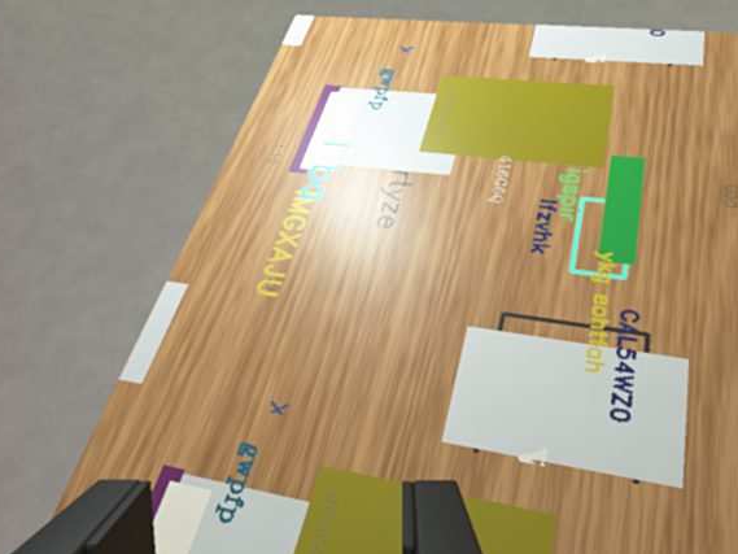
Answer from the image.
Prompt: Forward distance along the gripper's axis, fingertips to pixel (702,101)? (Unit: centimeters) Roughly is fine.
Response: 35 centimeters ahead.

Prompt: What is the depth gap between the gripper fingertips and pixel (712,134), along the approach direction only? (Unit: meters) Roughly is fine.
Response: About 0.33 meters.

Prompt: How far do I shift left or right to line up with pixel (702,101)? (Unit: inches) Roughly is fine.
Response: Roughly 9 inches right.

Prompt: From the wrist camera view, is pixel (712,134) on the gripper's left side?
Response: no

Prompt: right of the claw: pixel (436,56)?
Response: yes

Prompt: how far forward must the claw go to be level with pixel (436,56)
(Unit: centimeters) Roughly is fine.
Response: Approx. 42 centimeters.

